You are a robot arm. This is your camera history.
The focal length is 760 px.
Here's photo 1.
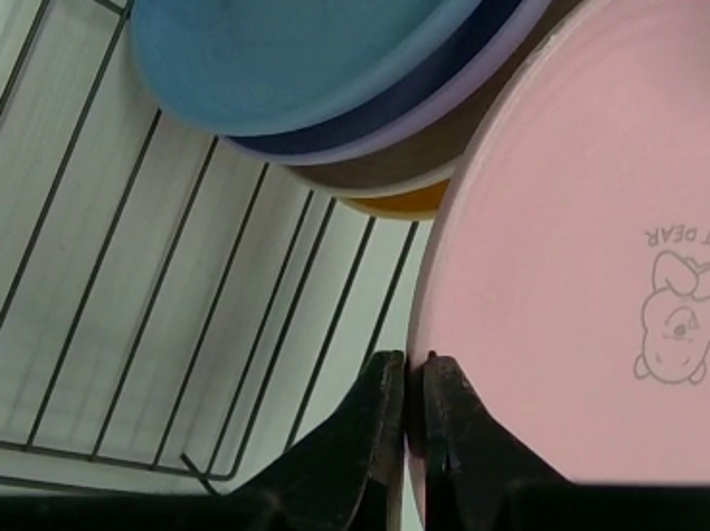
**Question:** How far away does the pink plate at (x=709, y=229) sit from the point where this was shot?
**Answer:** roughly 8 inches

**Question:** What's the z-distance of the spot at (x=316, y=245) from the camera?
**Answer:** roughly 17 inches

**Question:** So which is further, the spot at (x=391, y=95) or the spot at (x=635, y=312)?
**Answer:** the spot at (x=391, y=95)

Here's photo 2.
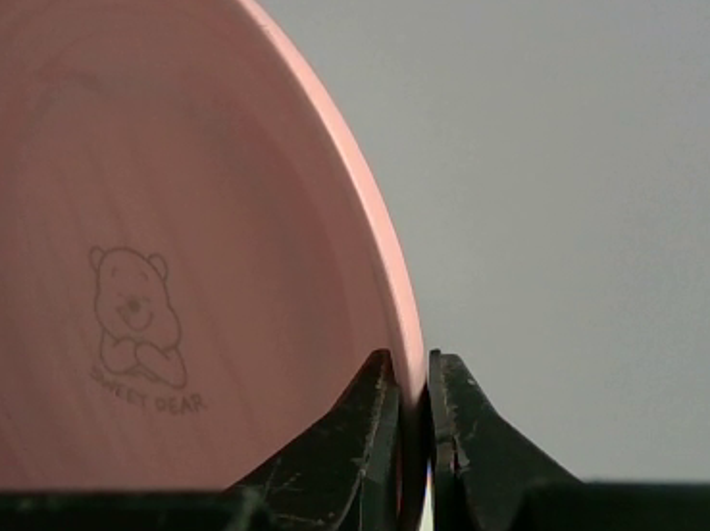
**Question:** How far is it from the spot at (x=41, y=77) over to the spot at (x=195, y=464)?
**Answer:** roughly 4 inches

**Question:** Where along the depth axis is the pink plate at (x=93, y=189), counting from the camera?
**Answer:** roughly 8 inches

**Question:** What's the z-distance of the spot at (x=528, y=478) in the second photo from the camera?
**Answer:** roughly 3 inches

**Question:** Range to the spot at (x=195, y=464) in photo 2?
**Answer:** roughly 8 inches

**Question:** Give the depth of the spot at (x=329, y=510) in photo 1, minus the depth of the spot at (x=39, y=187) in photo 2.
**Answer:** -5 inches

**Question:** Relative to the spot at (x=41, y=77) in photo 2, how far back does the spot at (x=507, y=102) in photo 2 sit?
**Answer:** roughly 21 inches

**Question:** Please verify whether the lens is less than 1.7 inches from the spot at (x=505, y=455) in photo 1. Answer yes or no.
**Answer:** no

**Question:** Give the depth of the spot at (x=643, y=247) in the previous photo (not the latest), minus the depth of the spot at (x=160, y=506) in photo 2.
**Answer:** 6 inches

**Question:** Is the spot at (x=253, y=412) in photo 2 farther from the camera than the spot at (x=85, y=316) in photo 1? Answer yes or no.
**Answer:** no

